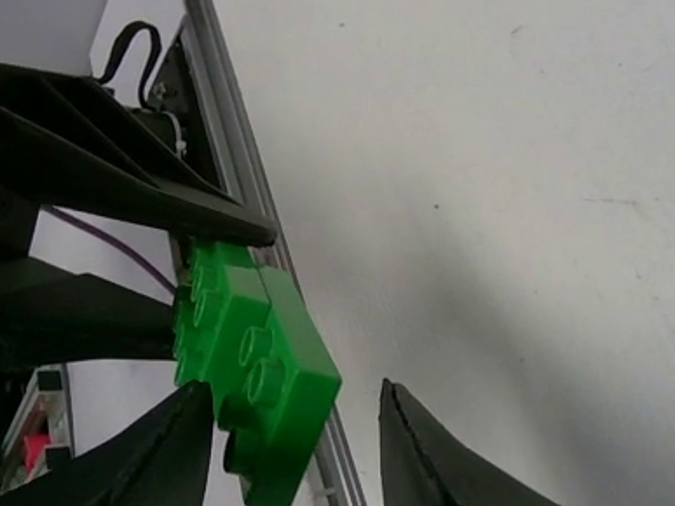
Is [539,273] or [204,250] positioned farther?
[539,273]

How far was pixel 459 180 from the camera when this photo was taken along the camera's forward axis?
1.088 ft

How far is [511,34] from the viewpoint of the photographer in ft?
1.025

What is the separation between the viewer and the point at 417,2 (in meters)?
0.366

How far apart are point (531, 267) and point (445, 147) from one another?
0.266 feet

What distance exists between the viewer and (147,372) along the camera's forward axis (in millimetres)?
646

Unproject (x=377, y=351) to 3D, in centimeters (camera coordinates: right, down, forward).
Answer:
(2.2, 5.4, 37.2)

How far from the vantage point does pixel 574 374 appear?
0.885 feet

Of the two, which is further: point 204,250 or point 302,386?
point 204,250

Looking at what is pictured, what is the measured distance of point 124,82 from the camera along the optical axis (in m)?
0.729

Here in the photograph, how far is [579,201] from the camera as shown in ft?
0.907

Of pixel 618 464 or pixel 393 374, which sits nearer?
pixel 618 464

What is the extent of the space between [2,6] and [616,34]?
711mm

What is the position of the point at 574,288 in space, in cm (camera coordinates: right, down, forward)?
(9.5, 1.5, 27.4)

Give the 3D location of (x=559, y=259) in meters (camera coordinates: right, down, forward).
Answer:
(0.090, 0.003, 0.281)

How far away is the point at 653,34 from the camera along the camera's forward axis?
25.8cm

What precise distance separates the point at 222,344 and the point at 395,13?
0.278 m

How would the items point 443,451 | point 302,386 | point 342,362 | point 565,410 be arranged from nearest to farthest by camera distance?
point 443,451
point 302,386
point 565,410
point 342,362

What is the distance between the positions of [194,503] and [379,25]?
321mm

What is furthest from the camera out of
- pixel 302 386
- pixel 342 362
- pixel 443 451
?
pixel 342 362

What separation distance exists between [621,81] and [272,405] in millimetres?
204

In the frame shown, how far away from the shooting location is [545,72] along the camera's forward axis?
0.971 ft
